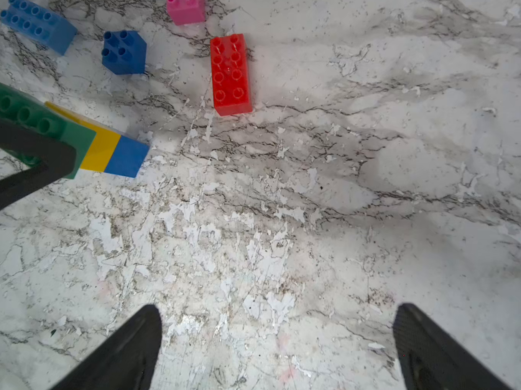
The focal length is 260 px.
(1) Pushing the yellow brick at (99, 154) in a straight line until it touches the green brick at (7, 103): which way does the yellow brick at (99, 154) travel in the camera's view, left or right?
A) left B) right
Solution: A)
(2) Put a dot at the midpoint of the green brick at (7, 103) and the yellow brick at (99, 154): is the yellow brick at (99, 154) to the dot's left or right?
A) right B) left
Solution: A)
